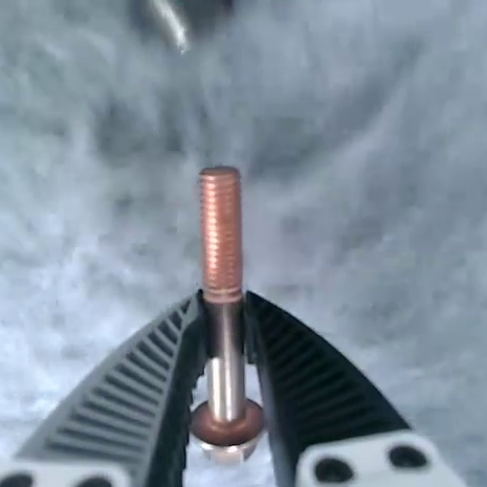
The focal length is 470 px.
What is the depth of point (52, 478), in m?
0.070
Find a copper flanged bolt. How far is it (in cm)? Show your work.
Pixel: (228, 424)
Opposite edges: (227, 167), (227, 463)
Size in the image = 463 - 167 = 296 px
Actual size ~ 7.7 cm
Depth = focal length * actual size / size in the image = 470 * 7.7 / 296 = 12.2 cm
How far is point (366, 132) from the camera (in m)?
0.126
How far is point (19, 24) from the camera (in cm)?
11.4
